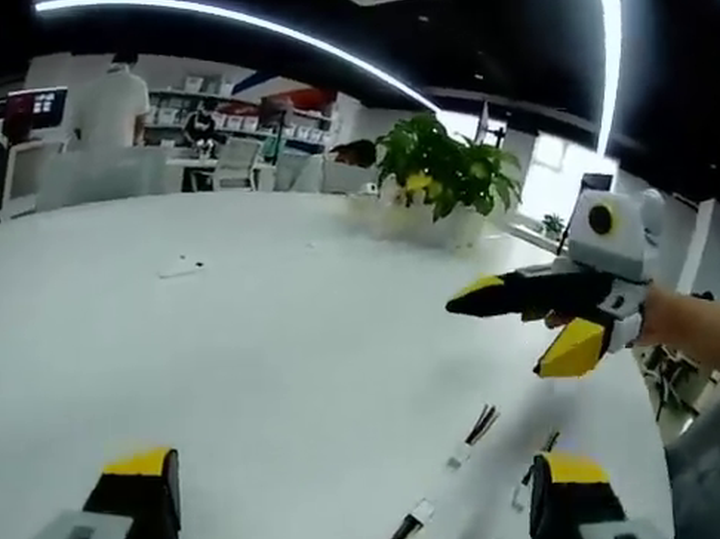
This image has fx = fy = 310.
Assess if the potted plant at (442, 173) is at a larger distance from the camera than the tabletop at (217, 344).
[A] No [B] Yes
[B] Yes
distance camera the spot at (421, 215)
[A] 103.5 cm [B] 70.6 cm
[B] 70.6 cm
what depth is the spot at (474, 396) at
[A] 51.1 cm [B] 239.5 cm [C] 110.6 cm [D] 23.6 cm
[D] 23.6 cm
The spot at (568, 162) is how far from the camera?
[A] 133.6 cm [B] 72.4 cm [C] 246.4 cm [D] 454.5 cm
[D] 454.5 cm
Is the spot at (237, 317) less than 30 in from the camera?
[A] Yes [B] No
[A] Yes
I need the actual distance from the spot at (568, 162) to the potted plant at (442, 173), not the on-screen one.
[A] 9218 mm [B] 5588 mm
[B] 5588 mm
